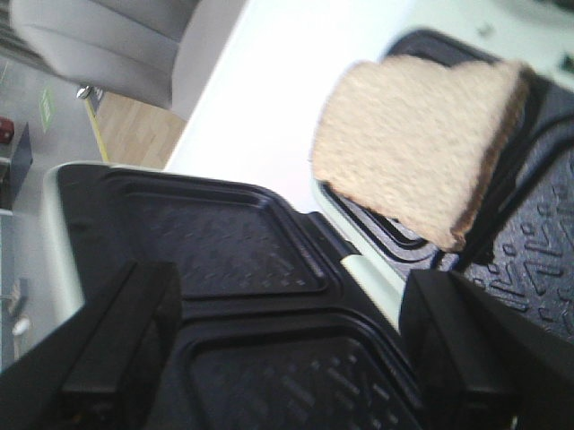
How far is the point at 414,25 from me, looking through this camera?
Answer:
30.3 cm.
How far is the point at 309,227 from me, looking through this camera?
Answer:
31.0 cm.
How far is the point at 552,285 from me, looking through this camera?
Answer:
21.8 cm.
How far is the point at 491,356 from me, looking through this camera?
Answer:
7.9 cm.
How far is the point at 154,32 from me, looking through this camera?
Answer:
137.0 cm.
How far is the point at 75,230 from me, looking through this camera?
Answer:
20.9 cm.
Give me the range from the camera to the point at 468,233.
Answer:
24.8 cm.
I want to know how far the point at 552,285 is from the point at 154,32.
Answer:
138.6 cm.
